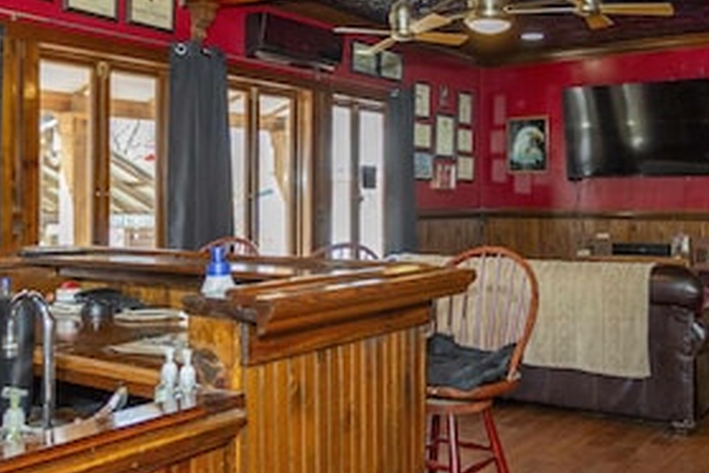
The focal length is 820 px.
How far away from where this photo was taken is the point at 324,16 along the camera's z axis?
20.9 ft

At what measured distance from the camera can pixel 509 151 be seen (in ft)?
26.7

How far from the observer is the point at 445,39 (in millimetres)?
4517

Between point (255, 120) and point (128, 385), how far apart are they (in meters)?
4.28

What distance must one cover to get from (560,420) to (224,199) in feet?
8.13

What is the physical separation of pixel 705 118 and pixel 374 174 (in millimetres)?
2889

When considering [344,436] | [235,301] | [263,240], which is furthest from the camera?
[263,240]

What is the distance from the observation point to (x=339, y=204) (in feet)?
22.2

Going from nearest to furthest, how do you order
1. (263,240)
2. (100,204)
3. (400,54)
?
(100,204) < (263,240) < (400,54)

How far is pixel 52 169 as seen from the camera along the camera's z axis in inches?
191

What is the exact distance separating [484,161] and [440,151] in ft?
2.47

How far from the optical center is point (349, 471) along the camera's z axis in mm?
1939

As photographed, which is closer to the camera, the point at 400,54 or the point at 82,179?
the point at 82,179

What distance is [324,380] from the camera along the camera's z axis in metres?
1.85

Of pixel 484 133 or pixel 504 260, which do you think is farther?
pixel 484 133

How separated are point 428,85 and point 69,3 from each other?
11.9 feet

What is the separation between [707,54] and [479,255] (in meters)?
4.89

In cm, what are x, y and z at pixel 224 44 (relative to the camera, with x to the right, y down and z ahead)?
(-85, -131, 570)

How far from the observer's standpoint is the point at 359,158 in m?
6.96

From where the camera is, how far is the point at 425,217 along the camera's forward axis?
7486mm

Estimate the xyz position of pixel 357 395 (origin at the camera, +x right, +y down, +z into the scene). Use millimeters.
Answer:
(14, 370, 1947)

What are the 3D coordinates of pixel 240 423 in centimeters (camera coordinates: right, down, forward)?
(-21, 36, 165)
